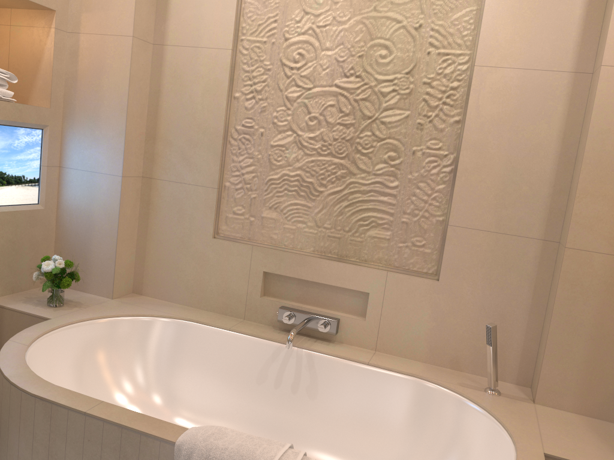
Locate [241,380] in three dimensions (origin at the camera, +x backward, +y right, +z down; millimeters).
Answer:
(-2309, -285, 652)

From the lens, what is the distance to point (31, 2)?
2344mm

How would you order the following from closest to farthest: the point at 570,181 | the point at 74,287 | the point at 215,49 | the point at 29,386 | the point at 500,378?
the point at 29,386, the point at 570,181, the point at 500,378, the point at 215,49, the point at 74,287

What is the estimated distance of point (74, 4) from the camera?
2.50 meters

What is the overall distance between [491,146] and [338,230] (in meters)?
0.73

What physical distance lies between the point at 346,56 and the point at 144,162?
3.64 ft

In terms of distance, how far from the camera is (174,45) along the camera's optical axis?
2518 mm

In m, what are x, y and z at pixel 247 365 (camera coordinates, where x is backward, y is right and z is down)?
(-2.32, -0.26, 0.59)

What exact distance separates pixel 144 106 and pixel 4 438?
1548 millimetres

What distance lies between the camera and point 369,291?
91.3 inches

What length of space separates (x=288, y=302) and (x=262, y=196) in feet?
1.66

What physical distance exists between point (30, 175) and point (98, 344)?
2.83 ft

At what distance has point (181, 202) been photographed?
8.47 feet

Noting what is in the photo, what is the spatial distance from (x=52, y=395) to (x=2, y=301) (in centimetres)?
97

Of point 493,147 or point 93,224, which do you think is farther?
point 93,224

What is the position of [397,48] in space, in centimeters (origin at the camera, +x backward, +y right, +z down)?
(-221, 38, -76)

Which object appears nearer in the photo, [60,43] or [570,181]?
[570,181]

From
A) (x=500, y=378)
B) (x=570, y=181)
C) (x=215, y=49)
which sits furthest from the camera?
(x=215, y=49)

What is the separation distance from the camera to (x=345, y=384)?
2195 mm

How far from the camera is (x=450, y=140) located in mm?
2176

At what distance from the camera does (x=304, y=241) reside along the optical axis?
2423mm

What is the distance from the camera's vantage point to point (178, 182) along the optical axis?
8.46 ft

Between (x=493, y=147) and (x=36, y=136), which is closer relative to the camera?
(x=493, y=147)
